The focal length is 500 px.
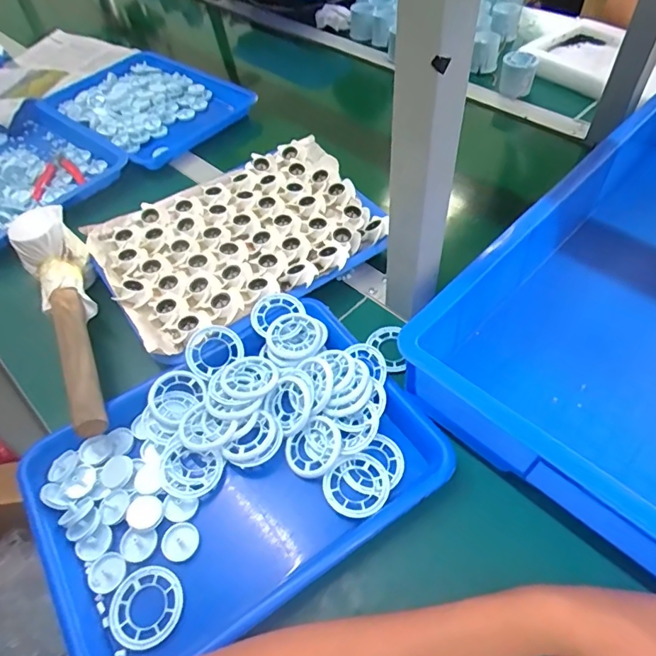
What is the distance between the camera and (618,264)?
0.603 meters

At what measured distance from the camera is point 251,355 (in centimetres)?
52.5

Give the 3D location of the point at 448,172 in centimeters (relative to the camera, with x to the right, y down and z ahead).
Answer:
(10.4, -13.3, 43.0)

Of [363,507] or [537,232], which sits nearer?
[363,507]

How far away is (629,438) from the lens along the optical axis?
462mm

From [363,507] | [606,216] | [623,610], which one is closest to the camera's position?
[623,610]

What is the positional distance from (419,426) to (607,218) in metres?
0.403

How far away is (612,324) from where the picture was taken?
55.1cm

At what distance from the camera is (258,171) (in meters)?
0.705

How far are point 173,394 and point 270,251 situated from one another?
207 millimetres

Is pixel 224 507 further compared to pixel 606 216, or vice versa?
pixel 606 216

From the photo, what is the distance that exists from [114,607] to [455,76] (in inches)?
19.10

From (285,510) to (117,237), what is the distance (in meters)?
0.406

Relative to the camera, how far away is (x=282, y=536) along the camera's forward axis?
1.421 feet

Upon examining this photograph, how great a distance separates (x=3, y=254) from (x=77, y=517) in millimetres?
439

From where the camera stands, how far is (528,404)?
47.7 centimetres

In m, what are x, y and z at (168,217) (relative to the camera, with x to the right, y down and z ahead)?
(-0.210, -0.145, 0.660)

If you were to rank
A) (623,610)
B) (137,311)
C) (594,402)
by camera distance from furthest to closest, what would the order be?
(137,311), (594,402), (623,610)

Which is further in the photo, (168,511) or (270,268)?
(270,268)

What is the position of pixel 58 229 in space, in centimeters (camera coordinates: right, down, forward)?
(-30.2, -11.1, 56.2)

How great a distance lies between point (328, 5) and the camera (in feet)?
3.481

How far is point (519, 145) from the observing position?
1.470 metres

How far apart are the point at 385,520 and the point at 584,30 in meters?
0.978
